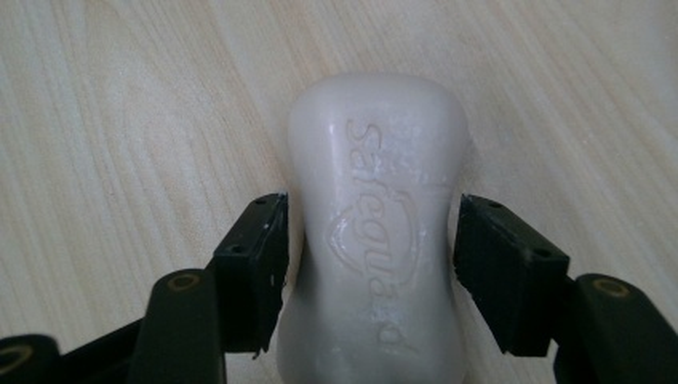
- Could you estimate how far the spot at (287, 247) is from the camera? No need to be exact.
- 9 cm
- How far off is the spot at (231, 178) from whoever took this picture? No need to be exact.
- 12 cm
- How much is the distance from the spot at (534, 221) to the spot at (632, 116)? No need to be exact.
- 5 cm
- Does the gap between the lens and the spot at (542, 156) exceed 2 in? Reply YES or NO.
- YES
